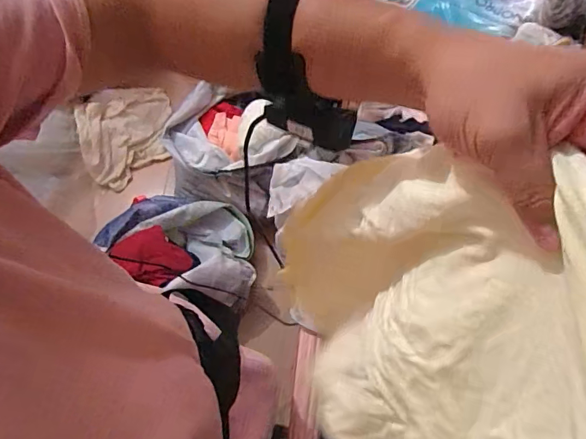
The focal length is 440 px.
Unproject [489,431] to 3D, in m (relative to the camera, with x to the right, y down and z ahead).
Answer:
(0.112, 0.121, 0.247)

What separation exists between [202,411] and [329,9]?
360 mm

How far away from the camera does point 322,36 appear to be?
255mm

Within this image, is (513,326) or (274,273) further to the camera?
(274,273)

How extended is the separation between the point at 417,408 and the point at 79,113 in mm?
1541

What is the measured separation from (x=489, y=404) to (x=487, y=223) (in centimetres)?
10.5

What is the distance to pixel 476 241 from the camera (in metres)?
0.246

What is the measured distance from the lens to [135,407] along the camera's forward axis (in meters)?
0.346

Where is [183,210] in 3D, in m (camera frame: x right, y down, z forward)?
(-0.326, -0.027, 1.293)

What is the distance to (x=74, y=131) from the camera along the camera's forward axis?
1485mm

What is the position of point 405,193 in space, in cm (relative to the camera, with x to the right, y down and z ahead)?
(7.1, -1.7, 27.7)

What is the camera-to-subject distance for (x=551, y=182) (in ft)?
0.622

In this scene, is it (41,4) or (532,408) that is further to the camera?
(41,4)

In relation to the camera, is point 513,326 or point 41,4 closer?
point 513,326

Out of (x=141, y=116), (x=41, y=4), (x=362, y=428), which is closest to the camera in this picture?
(x=41, y=4)

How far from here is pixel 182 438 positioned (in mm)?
375

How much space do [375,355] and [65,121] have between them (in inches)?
58.52

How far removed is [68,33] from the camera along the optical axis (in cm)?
27.4

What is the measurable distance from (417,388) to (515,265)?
111 millimetres

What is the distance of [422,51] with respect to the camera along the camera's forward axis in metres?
0.216

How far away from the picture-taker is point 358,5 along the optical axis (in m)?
0.243

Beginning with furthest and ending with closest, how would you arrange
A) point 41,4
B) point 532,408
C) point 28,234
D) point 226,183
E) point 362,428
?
point 226,183
point 362,428
point 28,234
point 41,4
point 532,408

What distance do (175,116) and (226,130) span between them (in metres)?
0.183
